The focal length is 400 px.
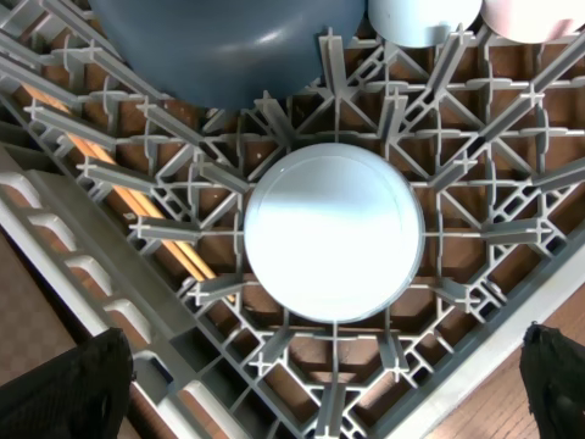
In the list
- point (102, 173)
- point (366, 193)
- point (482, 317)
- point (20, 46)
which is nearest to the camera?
point (366, 193)

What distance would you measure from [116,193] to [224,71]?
156 mm

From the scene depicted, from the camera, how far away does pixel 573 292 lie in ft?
0.82

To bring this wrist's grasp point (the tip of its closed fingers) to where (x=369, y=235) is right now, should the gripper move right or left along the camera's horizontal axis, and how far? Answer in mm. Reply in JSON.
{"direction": "right", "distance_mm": 37}

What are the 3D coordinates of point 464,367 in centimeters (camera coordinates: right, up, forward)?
(11.8, -10.1, 26.1)

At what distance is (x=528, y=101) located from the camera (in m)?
0.22

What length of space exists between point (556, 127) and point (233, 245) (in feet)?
0.87

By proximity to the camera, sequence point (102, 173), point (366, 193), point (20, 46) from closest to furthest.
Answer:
point (366, 193)
point (102, 173)
point (20, 46)

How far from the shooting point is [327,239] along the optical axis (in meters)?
0.22

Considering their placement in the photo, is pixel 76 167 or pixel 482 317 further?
pixel 76 167

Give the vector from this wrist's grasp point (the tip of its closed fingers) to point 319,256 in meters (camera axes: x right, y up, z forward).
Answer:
(0.010, 0.014, 0.126)

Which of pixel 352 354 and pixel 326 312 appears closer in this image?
pixel 326 312

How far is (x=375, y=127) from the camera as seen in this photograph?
0.969ft

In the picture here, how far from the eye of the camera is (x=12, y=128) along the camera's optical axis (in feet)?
1.08

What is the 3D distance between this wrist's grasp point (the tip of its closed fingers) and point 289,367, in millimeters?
212

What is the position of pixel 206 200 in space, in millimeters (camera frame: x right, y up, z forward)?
(-68, 15, 322)

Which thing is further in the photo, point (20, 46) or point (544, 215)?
point (20, 46)

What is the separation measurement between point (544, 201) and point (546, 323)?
0.09 meters

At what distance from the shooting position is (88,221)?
12.00 inches

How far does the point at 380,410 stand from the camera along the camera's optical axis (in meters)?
0.29

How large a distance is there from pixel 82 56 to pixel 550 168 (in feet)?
1.27

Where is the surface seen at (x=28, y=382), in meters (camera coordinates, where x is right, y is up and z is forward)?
(-0.047, -0.029, 0.073)

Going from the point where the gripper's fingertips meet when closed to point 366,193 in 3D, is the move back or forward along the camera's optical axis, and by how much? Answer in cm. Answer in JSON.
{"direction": "forward", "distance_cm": 12.2}

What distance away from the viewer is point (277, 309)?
312mm

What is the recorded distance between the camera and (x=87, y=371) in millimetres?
82

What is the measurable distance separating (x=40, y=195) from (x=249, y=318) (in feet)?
0.56

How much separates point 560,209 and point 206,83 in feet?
0.87
